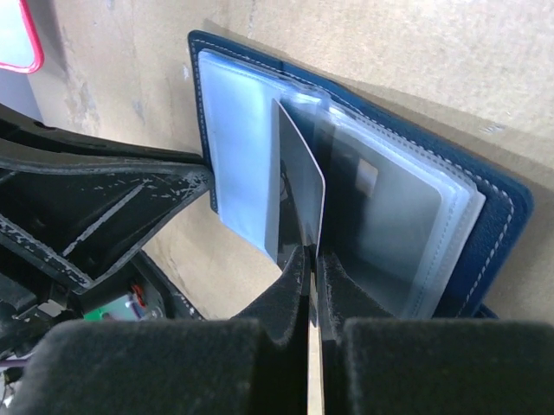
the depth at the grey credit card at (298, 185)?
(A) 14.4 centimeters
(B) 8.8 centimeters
A

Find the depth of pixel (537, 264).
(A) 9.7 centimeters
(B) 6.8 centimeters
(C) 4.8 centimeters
A

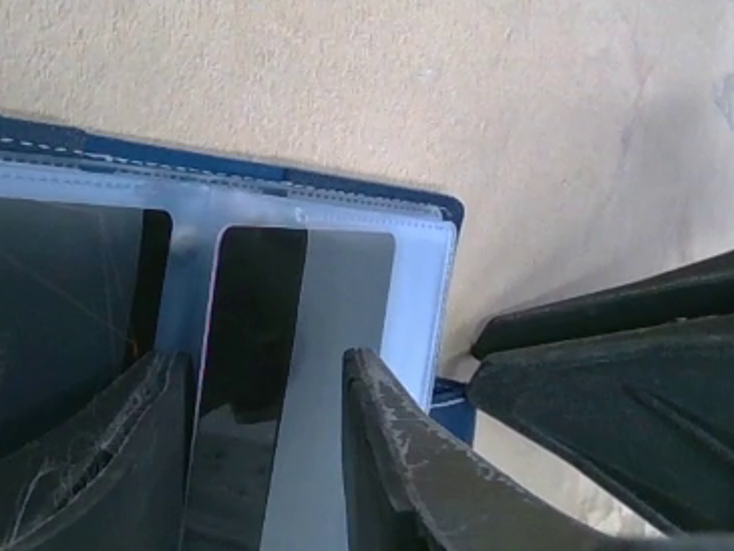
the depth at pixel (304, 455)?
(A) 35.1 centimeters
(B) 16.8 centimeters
B

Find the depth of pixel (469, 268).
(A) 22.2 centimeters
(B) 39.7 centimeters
A

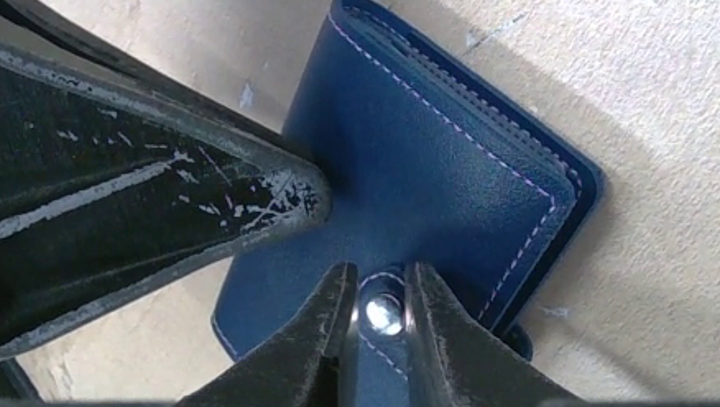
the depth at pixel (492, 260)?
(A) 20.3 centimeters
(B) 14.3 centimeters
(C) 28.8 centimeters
B

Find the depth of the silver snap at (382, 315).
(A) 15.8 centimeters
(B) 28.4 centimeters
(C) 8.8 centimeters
A

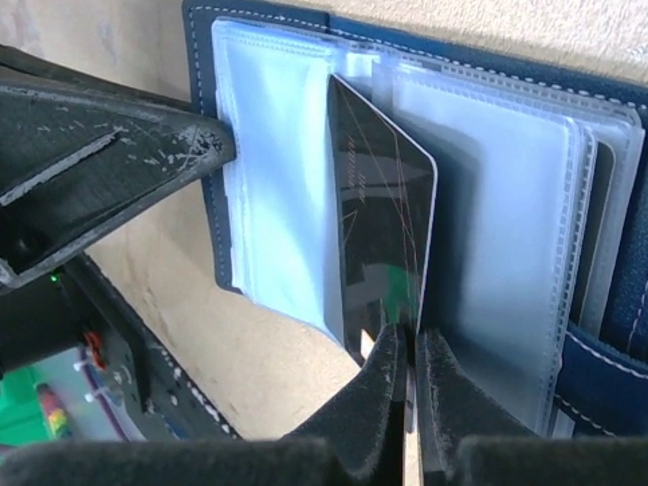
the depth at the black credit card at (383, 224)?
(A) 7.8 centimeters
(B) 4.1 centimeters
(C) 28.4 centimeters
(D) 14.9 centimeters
D

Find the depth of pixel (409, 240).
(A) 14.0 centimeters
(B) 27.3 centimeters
A

